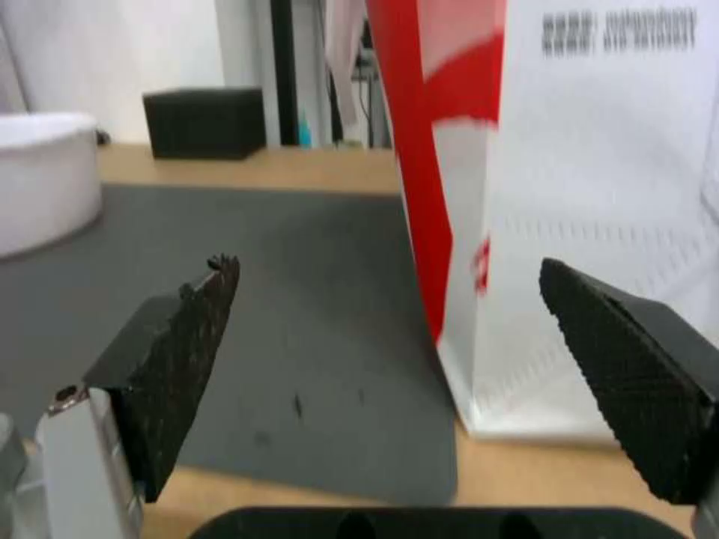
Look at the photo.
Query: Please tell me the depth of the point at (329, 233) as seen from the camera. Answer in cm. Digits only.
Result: 45.8
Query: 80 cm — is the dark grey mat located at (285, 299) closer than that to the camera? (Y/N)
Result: Y
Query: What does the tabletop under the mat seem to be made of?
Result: It seems to be made of light-coloured wood or a wood-look board.
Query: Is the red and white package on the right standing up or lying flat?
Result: It is standing upright.
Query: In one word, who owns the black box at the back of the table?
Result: Unknown
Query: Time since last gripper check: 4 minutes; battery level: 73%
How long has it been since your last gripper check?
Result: 4 minutes
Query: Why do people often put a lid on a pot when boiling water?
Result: A lid keeps heat in, so the water boils sooner.
